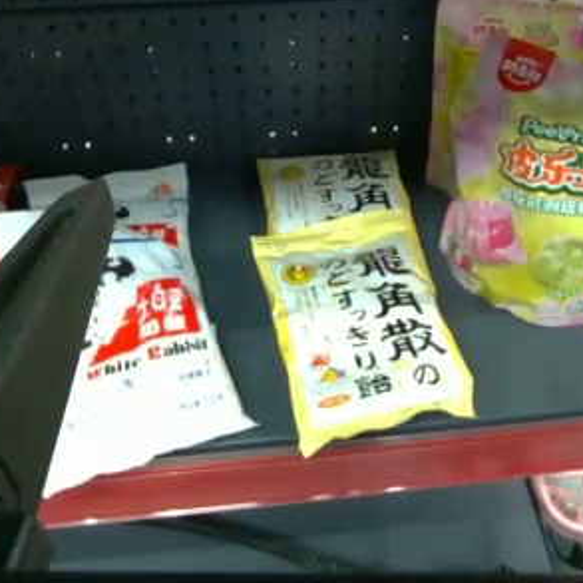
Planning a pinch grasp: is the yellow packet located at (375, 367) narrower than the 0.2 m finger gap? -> yes
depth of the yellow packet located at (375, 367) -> It's roughly 17.8 in from the lens.
